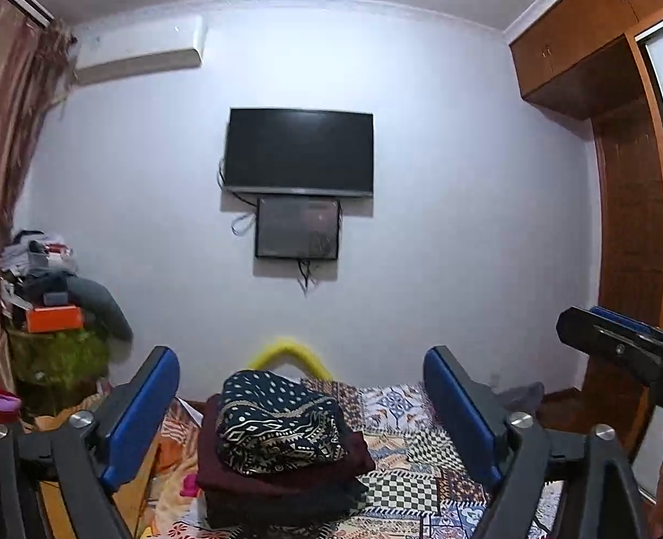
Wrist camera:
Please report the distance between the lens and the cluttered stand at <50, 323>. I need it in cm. The cluttered stand at <50, 323> sits 100.5 cm from the camera.
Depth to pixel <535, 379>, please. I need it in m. From the viewpoint of this photo, pixel <535, 379> is 1.842 m away.
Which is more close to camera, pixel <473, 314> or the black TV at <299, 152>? Of pixel <473, 314> and the black TV at <299, 152>, the one in front from the camera's view is the black TV at <299, 152>.
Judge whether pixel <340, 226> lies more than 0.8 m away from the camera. Yes.
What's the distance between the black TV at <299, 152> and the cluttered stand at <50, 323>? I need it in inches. The estimated distance from the cluttered stand at <50, 323> to the black TV at <299, 152> is 53.7 in.
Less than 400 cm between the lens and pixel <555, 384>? Yes.
